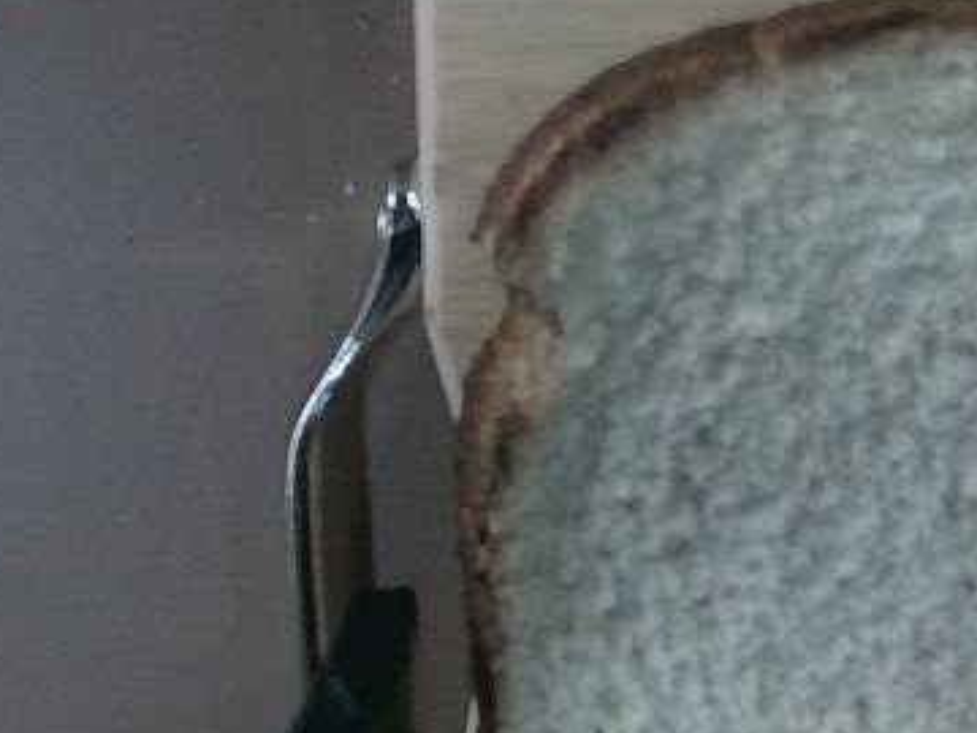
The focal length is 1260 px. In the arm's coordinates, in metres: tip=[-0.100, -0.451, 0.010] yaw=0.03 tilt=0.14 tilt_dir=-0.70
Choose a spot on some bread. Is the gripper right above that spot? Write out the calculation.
Bread: at (902, 316)
Where the gripper would land: (708, 636)
Gap right in the picture ≈ 0.019 m
Gap up in the picture ≈ 0.045 m
Picture right, in the arm's axes = (cos(yaw), sin(yaw)) = (cos(0.03), sin(0.03)) = (1.000, 0.030)
Picture up, in the arm's axes = (-sin(yaw), cos(yaw)) = (-0.030, 1.000)
Move = gap right · picture right + gap up · picture up = 0.019 · (1.000, 0.030) + 0.045 · (-0.030, 1.000) = (0.018, 0.046) m
New position = tip + move = (-0.100, -0.451) + (0.018, 0.046) = (-0.082, -0.405) m
Length of the move = √(0.018² + 0.046²) = 0.049 m
Lined up (within 0.02 m)? 0.049 ≥ 0.02, so no
